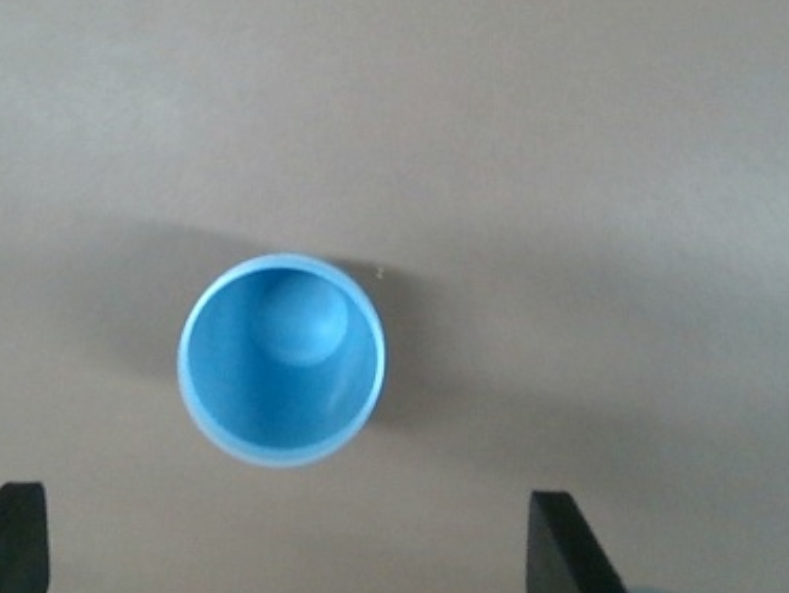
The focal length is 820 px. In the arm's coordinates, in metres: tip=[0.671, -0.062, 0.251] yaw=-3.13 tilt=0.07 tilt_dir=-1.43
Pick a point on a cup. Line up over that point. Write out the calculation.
Cup: at (283, 338)
Spot straight below the gripper: (325, 341)
Error right in the image ≈ -0.021 m
Error up in the image ≈ 0.002 m
Image right, in the arm's axes = (cos(yaw), sin(yaw)) = (cos(-3.13), sin(-3.13)) = (-1.000, -0.012)
Image up, in the arm's axes = (-sin(yaw), cos(yaw)) = (0.012, -1.000)
Move = error right · image right + error up · image up = -0.021 · (-1.000, -0.012) + 0.002 · (0.012, -1.000) = (0.021, -0.002) m
Goal = tip + move = (0.671, -0.062) + (0.021, -0.002) = (0.692, -0.064) m
Distance to move = √(0.021² + (-0.002)²) = 0.021 m
Lined up already (within 0.02 m)? 0.021 ≥ 0.02, so no
